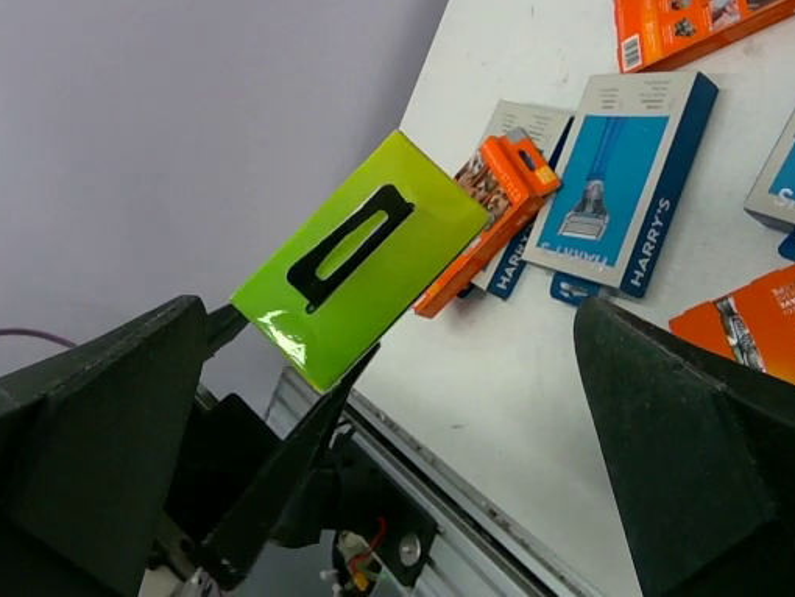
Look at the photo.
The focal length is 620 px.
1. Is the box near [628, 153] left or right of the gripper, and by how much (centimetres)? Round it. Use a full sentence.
Compared with the fingertips, the box near [628, 153] sits off to the side by 20 centimeters right.
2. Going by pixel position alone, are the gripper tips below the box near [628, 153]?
Yes.
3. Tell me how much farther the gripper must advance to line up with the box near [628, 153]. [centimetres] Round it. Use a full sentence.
Ignoring sideways offset, the box near [628, 153] is ahead of the fingertips along the tool axis by 30 centimeters.
